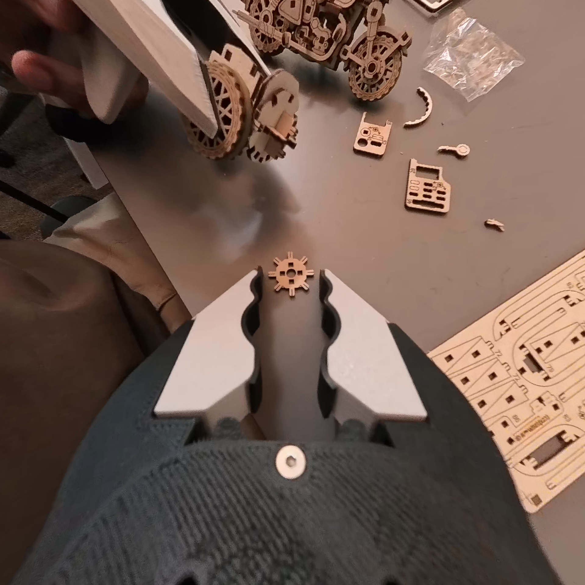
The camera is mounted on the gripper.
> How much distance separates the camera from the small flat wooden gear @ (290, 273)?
The camera sees the small flat wooden gear @ (290, 273) at a depth of 159mm.
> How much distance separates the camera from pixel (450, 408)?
The camera sees pixel (450, 408) at a depth of 64mm.
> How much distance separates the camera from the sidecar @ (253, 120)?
The camera sees the sidecar @ (253, 120) at a depth of 104mm.
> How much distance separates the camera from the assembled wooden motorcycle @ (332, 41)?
The camera sees the assembled wooden motorcycle @ (332, 41) at a depth of 167mm.
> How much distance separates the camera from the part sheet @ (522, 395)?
The camera sees the part sheet @ (522, 395) at a depth of 139mm.
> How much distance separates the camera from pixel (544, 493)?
The camera sees pixel (544, 493) at a depth of 128mm.
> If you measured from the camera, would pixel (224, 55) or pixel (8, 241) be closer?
Weighing pixel (224, 55) against pixel (8, 241) for camera distance, the nearer is pixel (224, 55).
